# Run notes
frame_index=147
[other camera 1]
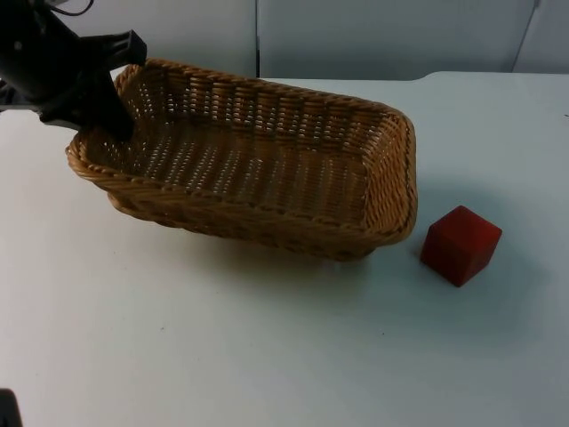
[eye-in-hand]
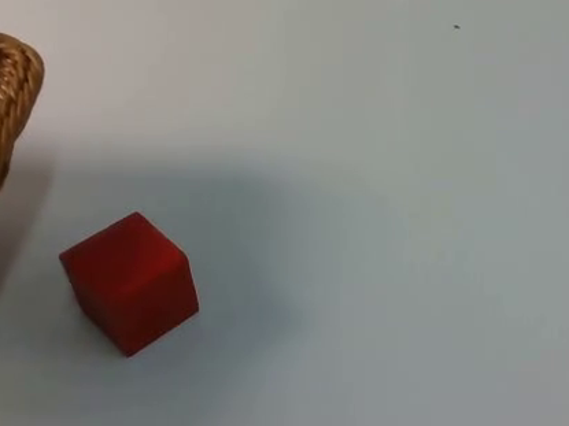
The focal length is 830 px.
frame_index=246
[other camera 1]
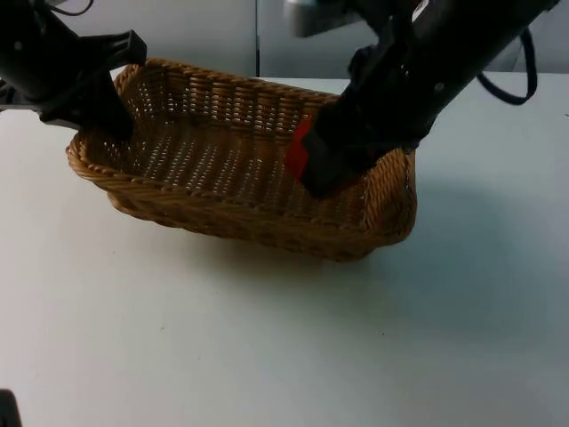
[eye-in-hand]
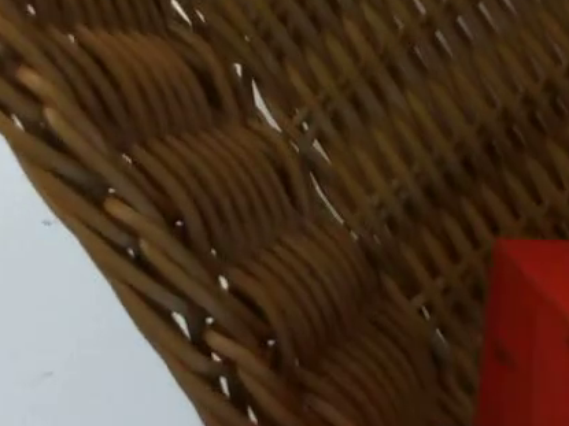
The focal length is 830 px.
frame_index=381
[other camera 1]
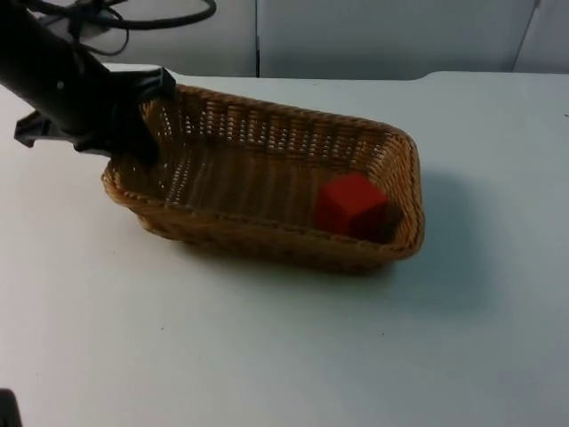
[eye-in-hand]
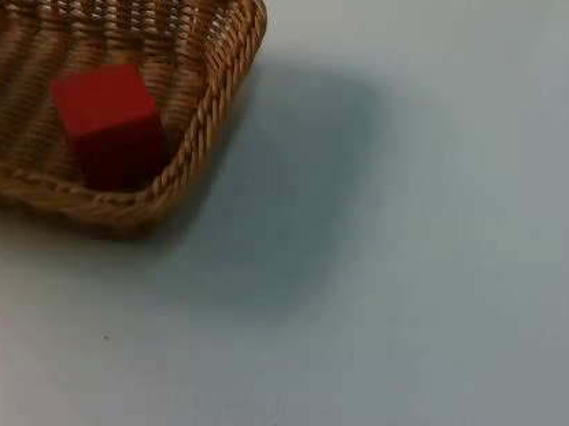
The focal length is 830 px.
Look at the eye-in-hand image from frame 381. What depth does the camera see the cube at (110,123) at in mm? 486
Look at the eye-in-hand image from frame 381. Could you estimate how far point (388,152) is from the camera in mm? 536
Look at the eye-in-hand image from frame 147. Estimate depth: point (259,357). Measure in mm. 466
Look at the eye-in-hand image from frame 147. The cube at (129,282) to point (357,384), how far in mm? 133
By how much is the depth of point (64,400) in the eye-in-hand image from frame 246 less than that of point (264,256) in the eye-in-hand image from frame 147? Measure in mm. 257
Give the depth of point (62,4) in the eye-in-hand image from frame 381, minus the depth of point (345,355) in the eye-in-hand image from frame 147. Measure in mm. 131
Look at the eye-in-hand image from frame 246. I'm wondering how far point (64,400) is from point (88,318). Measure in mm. 27
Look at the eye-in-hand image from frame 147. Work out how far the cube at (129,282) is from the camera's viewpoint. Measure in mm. 446
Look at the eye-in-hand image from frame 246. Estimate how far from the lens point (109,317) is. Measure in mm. 266
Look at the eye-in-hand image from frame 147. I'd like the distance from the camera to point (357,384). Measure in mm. 448
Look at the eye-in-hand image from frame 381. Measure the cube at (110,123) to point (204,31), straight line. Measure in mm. 110
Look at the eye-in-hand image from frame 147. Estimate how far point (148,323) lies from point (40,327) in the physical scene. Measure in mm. 71
